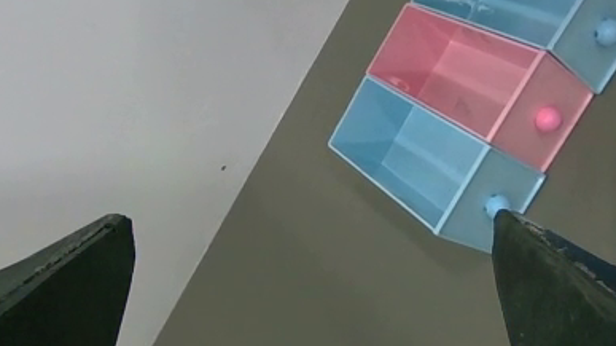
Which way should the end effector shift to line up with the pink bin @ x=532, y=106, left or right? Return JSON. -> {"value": "right"}
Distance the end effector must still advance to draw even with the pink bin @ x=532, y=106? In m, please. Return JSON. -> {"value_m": 0.226}
